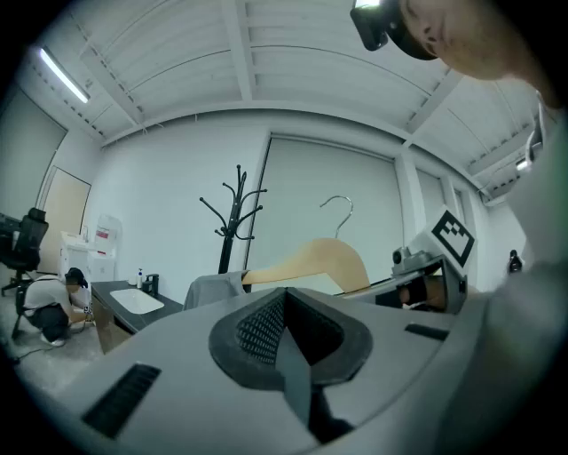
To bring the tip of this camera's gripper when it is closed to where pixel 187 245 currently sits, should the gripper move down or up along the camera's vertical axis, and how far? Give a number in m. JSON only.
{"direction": "down", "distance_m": 0.111}

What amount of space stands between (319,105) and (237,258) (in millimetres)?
1657

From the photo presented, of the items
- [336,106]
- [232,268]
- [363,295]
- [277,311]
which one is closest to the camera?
[277,311]

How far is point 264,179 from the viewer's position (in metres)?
1.28

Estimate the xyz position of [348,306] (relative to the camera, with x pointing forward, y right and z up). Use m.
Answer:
(0.067, 0.037, -0.047)

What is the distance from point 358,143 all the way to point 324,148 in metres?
0.43

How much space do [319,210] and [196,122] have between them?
1.87m

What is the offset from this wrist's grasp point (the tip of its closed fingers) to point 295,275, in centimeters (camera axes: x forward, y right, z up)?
(6.5, 0.7, -1.5)

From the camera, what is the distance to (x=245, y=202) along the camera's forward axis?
1.04 meters

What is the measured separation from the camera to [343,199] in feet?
4.14

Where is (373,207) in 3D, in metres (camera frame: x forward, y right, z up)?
(1.258, 0.928, 0.193)

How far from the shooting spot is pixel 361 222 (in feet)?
4.00

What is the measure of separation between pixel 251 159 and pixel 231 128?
564 millimetres

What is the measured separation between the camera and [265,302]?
0.08 meters

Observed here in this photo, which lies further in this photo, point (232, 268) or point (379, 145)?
point (379, 145)

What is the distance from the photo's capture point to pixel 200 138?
3.965 feet

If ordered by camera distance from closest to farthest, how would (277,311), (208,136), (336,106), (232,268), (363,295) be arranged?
(277,311)
(363,295)
(232,268)
(336,106)
(208,136)

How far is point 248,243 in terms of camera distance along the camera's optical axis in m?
1.13

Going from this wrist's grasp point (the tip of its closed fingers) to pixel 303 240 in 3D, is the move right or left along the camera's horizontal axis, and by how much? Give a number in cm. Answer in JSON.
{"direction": "right", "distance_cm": 15.8}

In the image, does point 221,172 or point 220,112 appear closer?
point 221,172

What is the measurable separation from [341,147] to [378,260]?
1.32 meters

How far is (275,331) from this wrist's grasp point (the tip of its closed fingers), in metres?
0.04

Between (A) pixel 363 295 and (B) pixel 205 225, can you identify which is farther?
(B) pixel 205 225

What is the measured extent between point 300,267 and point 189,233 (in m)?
1.15

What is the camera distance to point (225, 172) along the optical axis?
43.60 inches

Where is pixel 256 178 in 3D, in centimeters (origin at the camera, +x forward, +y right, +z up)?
(114.3, -25.9, 42.6)

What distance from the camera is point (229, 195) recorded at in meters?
1.06
